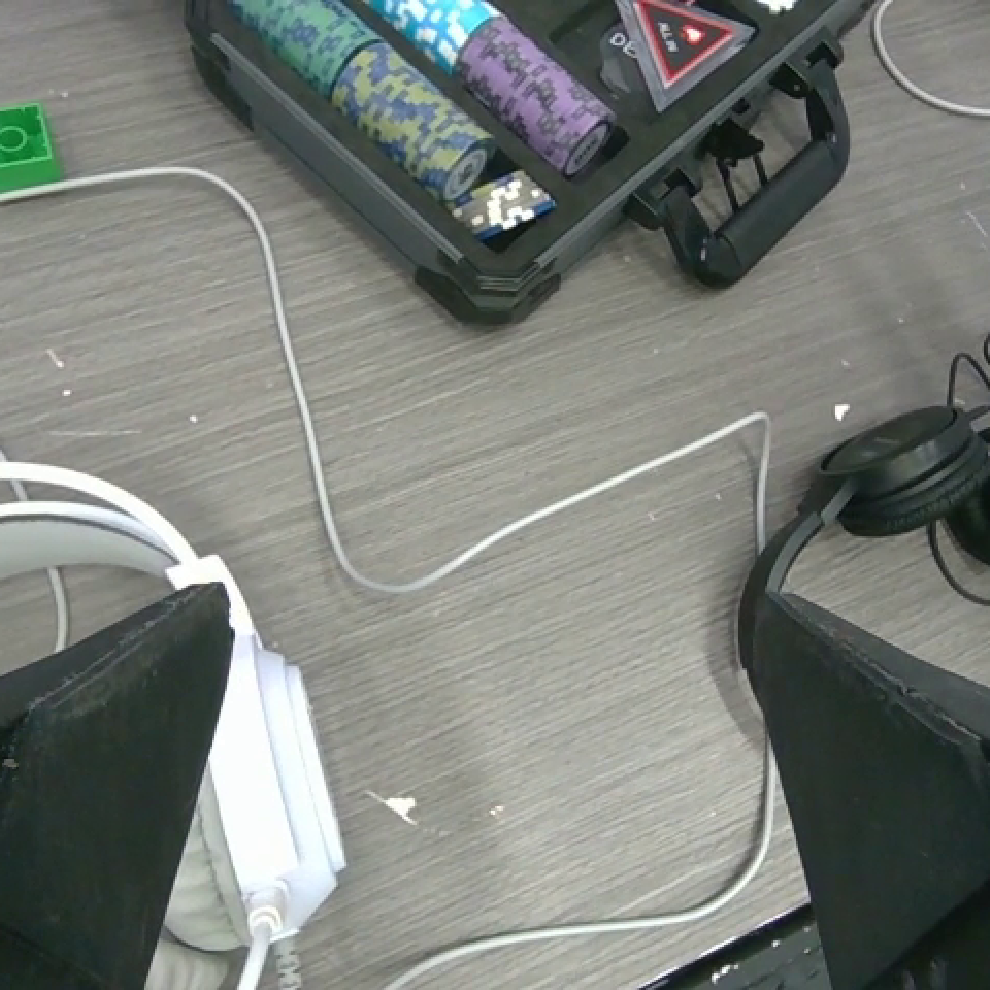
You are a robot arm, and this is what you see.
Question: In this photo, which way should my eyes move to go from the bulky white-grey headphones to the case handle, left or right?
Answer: right

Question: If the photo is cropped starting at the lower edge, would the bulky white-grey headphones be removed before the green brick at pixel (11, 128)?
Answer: yes

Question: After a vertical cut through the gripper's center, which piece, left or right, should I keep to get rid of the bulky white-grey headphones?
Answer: right

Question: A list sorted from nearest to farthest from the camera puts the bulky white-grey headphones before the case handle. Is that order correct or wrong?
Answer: correct

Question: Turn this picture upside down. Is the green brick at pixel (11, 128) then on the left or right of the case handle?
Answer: right

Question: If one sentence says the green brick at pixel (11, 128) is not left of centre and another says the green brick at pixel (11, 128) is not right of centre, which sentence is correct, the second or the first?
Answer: the second

